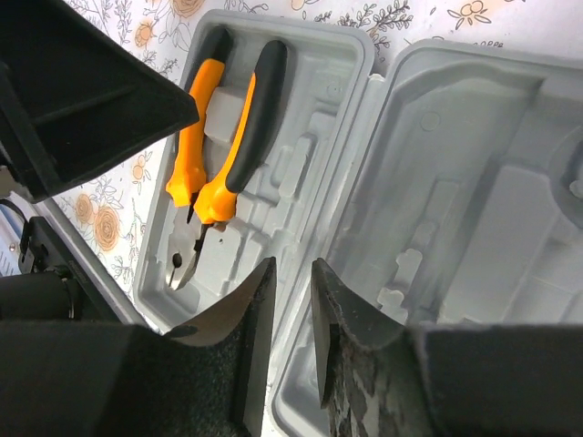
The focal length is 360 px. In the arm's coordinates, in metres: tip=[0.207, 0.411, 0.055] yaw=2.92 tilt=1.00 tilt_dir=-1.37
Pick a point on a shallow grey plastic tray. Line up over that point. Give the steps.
Shallow grey plastic tray: at (430, 177)
Where the gripper would land: (332, 259)
Error right in the image ≈ 0.045 m
Error up in the image ≈ 0.039 m
Image right, in the arm's axes = (cos(yaw), sin(yaw)) = (cos(2.92), sin(2.92)) = (-0.976, 0.220)
Image up, in the arm's axes = (-sin(yaw), cos(yaw)) = (-0.220, -0.976)
Move = error right × image right + error up × image up = 0.045 × (-0.976, 0.220) + 0.039 × (-0.220, -0.976) = (-0.053, -0.028) m
Target = tip + move = (0.207, 0.411) + (-0.053, -0.028) = (0.154, 0.383) m
Length of the move = √((-0.053)² + (-0.028)²) = 0.060 m
Lined up to begin with (within 0.02 m)? 0.060 ≥ 0.02, so no
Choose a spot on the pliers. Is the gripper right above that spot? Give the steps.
Pliers: at (211, 199)
Where the gripper would land: (332, 259)
Error right in the image ≈ -0.070 m
Error up in the image ≈ 0.031 m
Image right, in the arm's axes = (cos(yaw), sin(yaw)) = (cos(2.92), sin(2.92)) = (-0.976, 0.220)
Image up, in the arm's axes = (-sin(yaw), cos(yaw)) = (-0.220, -0.976)
Move = error right × image right + error up × image up = -0.070 × (-0.976, 0.220) + 0.031 × (-0.220, -0.976) = (0.062, -0.046) m
Target = tip + move = (0.207, 0.411) + (0.062, -0.046) = (0.269, 0.365) m
Length of the move = √(0.062² + (-0.046)²) = 0.077 m
Lined up (within 0.02 m)? 0.077 ≥ 0.02, so no
